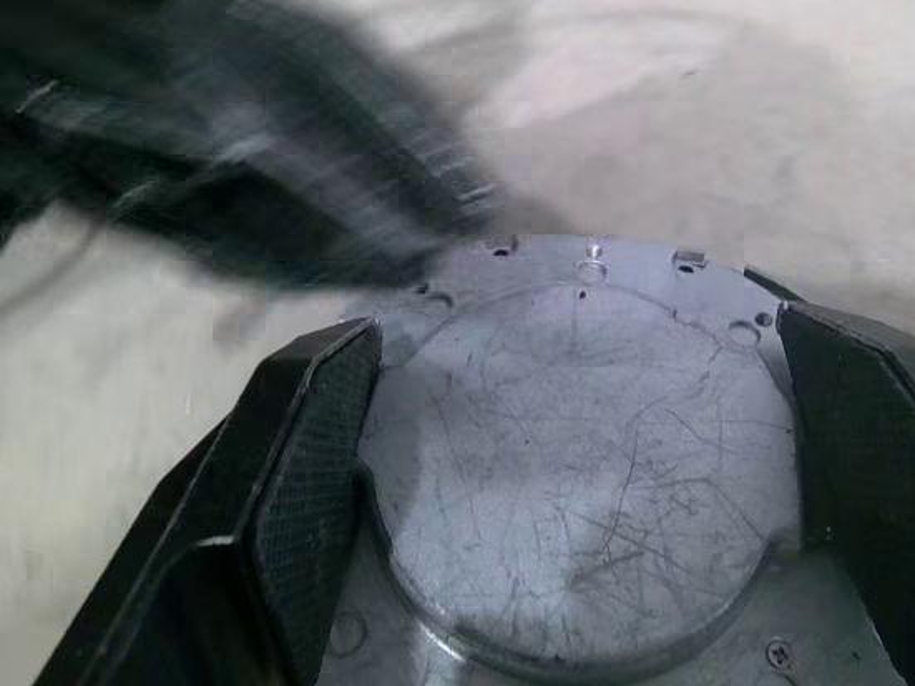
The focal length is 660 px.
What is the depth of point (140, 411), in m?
0.161
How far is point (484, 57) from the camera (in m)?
0.235
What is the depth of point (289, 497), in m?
0.065
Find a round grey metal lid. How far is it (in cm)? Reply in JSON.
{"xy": [577, 441], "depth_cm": 9.0}
